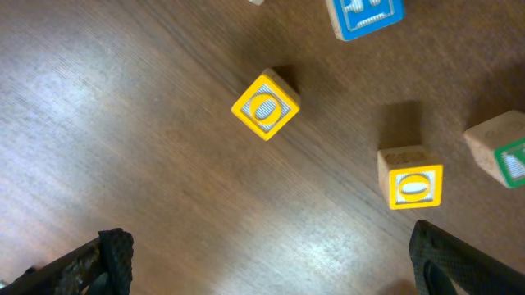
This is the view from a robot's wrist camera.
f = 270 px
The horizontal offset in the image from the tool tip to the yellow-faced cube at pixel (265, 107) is 0.2 cm to the right.
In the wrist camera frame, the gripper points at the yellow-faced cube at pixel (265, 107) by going up.
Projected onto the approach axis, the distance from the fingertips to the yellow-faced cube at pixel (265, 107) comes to 8.3 cm.
